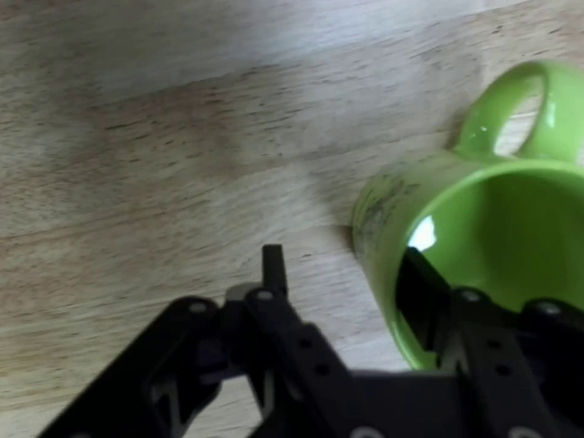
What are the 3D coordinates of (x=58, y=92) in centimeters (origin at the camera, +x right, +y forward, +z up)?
(-12.1, 22.3, 6.5)

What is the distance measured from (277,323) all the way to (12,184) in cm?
19.9

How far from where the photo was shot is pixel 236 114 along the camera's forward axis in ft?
0.750

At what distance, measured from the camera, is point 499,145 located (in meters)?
0.235

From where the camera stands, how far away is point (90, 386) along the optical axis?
0.288 ft

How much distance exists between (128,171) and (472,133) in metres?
0.173

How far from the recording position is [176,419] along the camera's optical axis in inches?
3.97

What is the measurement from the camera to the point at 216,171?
0.234 metres

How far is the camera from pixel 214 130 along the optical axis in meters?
0.230

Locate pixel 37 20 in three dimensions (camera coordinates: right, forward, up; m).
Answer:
(-0.128, 0.216, 0.099)

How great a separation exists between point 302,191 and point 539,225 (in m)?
0.109

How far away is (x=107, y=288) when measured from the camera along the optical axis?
0.247 metres

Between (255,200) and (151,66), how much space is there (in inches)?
3.41

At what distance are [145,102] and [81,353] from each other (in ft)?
0.495

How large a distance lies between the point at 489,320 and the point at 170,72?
0.184 metres

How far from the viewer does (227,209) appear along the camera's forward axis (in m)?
0.239

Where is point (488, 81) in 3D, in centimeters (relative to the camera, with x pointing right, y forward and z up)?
(9.6, 22.9, 6.8)

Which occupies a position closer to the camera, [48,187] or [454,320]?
[454,320]

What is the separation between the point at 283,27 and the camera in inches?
8.67

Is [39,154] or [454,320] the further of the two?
[39,154]
